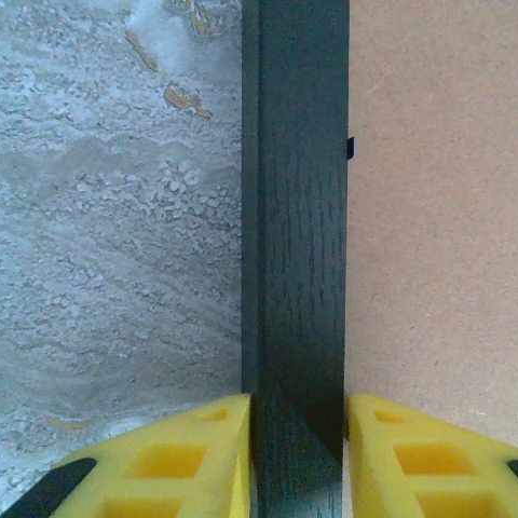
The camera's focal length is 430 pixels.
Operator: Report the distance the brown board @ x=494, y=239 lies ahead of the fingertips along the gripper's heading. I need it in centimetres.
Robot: 4.5 cm.
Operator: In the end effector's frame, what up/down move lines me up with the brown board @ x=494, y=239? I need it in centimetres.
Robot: Up 2.4 cm.
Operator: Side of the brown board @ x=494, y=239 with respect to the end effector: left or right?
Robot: Right.
